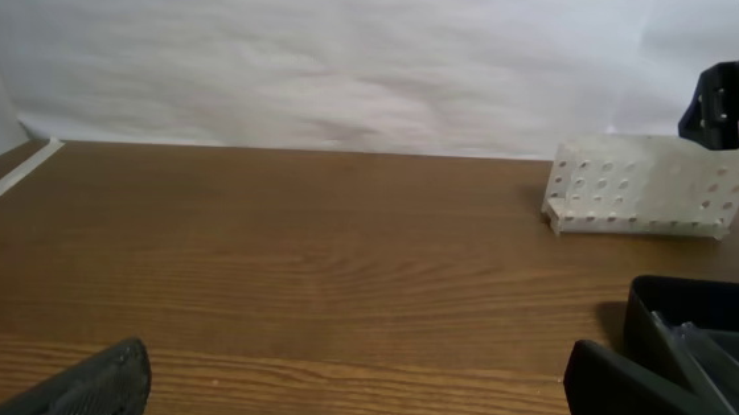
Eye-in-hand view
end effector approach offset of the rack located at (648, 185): 33 cm
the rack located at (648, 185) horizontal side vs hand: Right
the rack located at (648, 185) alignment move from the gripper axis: Right: 29 cm; down: 10 cm
